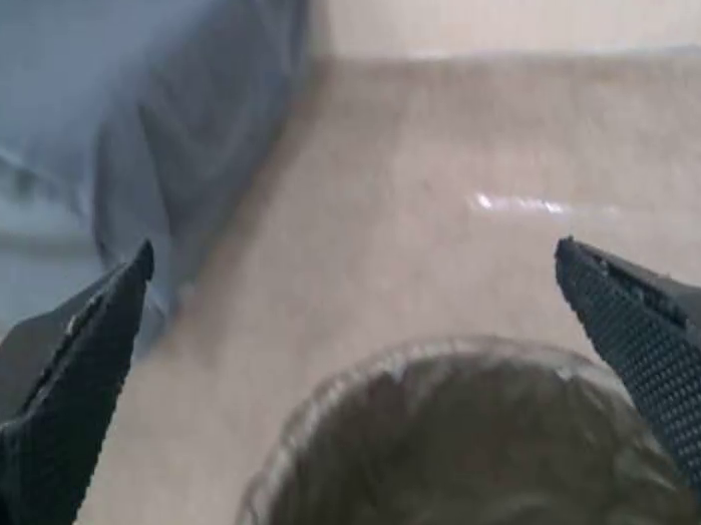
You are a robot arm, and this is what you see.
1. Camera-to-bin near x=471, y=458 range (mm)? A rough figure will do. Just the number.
343
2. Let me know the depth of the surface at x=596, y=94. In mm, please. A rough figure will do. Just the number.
989
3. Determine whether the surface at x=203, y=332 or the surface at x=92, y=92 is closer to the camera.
surface at x=92, y=92
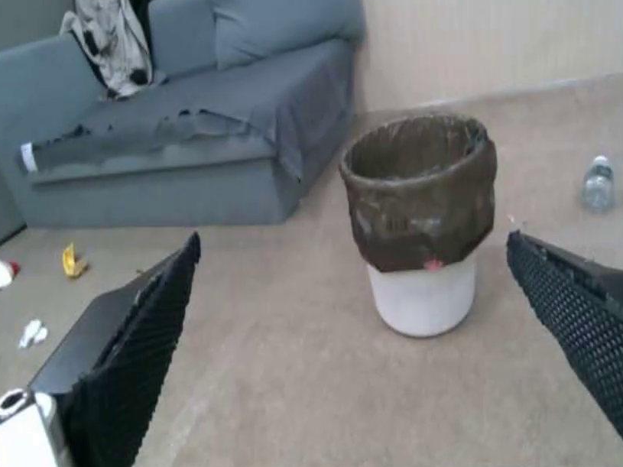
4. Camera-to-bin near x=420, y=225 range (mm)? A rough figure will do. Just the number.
569
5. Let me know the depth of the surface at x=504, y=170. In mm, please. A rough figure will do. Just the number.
1074
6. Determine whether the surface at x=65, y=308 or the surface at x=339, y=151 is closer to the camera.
surface at x=65, y=308
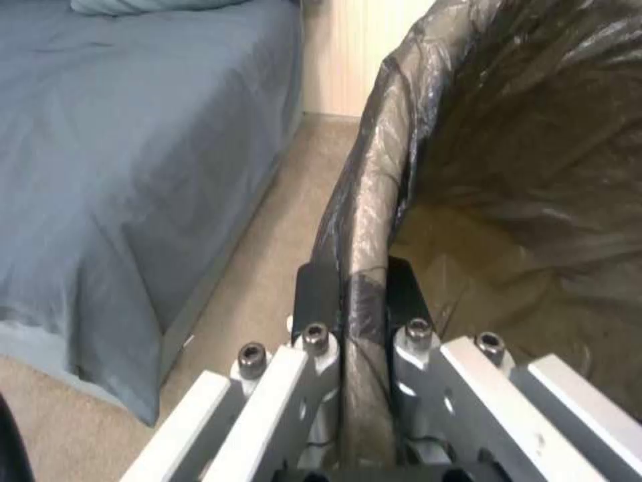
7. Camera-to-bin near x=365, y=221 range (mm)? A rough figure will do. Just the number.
112
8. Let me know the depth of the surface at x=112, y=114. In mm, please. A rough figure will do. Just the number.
475
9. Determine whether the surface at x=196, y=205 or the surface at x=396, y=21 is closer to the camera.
surface at x=196, y=205
